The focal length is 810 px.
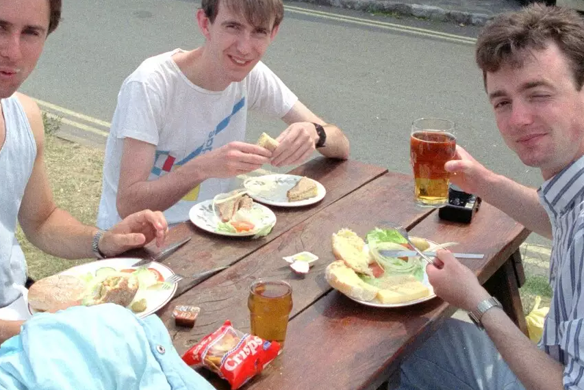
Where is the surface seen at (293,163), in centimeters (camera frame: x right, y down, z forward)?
(0, -12, 308)

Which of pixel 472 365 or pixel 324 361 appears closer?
pixel 324 361

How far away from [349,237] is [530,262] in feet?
7.60

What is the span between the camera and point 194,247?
2.60m

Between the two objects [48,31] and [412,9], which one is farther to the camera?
[412,9]

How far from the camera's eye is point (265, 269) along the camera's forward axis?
8.19ft

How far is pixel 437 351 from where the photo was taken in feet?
8.80

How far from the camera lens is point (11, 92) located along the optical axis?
227 centimetres

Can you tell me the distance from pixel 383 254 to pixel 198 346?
78 cm

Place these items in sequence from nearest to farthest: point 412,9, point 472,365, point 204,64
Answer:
1. point 472,365
2. point 204,64
3. point 412,9

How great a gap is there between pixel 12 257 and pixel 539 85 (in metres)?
1.65

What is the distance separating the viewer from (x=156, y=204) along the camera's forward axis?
112 inches

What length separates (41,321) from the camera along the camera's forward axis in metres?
1.66

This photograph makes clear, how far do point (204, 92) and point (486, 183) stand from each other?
1.12 metres

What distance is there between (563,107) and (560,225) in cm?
32

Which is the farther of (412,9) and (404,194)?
(412,9)

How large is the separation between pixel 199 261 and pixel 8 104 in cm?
78

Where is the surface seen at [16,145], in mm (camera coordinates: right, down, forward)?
(-847, -151, 2421)

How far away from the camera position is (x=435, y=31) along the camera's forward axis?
10941 mm

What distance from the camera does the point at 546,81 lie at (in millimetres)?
2044

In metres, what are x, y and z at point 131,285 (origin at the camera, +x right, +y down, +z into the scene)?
(-0.43, 0.25, 2.18)

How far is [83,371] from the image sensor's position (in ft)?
5.18

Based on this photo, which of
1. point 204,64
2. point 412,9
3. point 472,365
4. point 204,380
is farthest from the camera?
point 412,9
